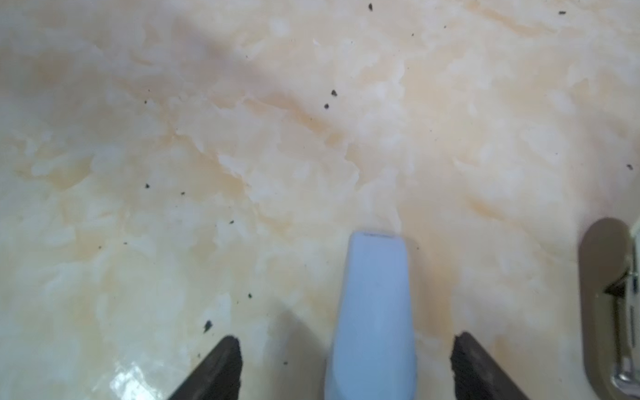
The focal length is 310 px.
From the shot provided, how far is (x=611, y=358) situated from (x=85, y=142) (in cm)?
24.6

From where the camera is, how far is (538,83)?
16.8 cm

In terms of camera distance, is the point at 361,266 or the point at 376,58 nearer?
the point at 361,266

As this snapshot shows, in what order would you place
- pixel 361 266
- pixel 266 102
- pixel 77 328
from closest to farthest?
pixel 361 266 < pixel 77 328 < pixel 266 102

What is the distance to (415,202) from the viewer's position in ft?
0.475

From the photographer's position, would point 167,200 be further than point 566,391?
Yes

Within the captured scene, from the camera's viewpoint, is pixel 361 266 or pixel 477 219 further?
pixel 477 219

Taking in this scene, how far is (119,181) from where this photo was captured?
0.156m

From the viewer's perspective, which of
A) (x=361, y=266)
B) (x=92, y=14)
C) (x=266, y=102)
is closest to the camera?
(x=361, y=266)

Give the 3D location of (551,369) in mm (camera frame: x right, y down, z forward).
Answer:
(90, 61, 118)

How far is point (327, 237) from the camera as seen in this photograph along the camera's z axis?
141mm

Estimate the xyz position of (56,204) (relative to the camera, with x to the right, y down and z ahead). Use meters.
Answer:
(-0.119, 0.001, 0.153)

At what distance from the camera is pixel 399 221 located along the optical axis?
142 millimetres

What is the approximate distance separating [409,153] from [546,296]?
8.3 cm

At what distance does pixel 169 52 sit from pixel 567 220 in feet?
0.758

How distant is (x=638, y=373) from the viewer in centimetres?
10.2

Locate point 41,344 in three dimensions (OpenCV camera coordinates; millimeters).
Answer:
(-105, 50, 131)

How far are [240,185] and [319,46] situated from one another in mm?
96

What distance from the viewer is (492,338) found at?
0.123 m

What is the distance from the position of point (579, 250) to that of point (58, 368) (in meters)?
0.216

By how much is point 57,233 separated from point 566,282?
224mm

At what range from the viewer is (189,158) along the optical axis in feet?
0.522

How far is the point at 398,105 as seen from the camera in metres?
0.166
